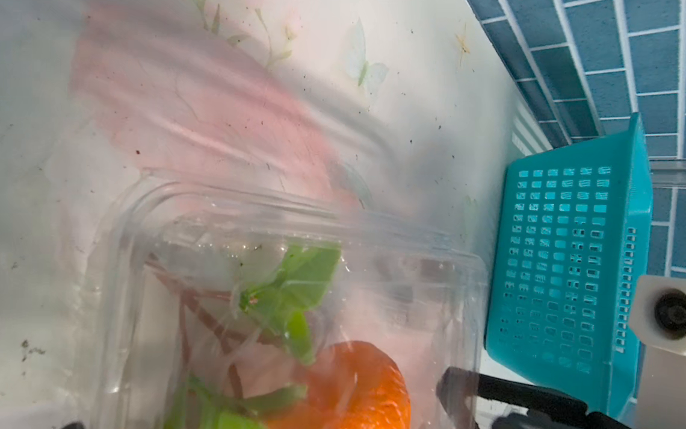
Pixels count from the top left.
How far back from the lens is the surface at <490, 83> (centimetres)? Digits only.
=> 40.7
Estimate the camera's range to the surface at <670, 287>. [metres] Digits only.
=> 0.181
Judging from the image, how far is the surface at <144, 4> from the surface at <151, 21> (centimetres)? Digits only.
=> 0.6
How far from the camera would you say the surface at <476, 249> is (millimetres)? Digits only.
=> 413
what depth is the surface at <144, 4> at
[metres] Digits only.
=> 0.132
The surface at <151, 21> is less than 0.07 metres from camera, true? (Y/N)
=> N.
